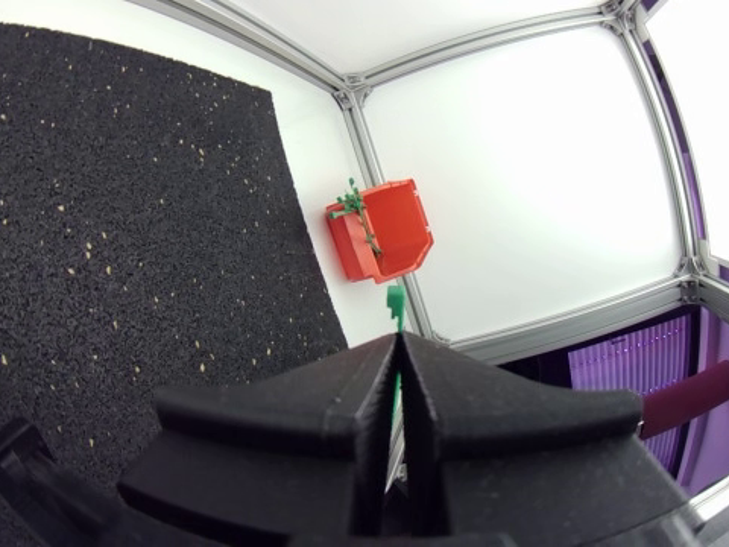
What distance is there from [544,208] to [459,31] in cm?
46.5

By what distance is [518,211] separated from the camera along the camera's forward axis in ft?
2.427

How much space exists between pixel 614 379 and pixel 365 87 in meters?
2.915

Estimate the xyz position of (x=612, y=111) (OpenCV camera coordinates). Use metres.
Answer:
(0.584, -0.378, 0.593)

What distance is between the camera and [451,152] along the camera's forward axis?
0.756 metres

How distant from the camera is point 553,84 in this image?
628 mm

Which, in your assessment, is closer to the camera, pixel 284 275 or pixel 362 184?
pixel 284 275

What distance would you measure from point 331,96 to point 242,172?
0.481 meters

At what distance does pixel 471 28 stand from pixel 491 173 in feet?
1.169

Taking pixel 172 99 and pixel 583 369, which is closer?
pixel 172 99

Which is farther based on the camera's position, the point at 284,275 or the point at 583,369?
the point at 583,369

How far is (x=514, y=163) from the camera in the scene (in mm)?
714

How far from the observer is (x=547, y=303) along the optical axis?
30.25 inches

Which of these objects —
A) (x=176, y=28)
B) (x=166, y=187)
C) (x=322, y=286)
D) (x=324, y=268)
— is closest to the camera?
(x=166, y=187)

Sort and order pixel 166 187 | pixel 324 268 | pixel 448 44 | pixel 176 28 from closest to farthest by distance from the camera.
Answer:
pixel 166 187
pixel 176 28
pixel 324 268
pixel 448 44

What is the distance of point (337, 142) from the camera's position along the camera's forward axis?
703 mm

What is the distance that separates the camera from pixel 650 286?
0.642m

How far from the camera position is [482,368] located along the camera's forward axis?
64 millimetres

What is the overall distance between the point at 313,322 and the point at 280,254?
9.7 cm

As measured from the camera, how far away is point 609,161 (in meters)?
0.630

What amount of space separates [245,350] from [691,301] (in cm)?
96.6

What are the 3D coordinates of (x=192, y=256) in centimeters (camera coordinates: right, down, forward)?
(-15.4, -1.3, 27.9)

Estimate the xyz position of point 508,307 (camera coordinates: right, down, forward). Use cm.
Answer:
(35.6, 9.0, 80.5)
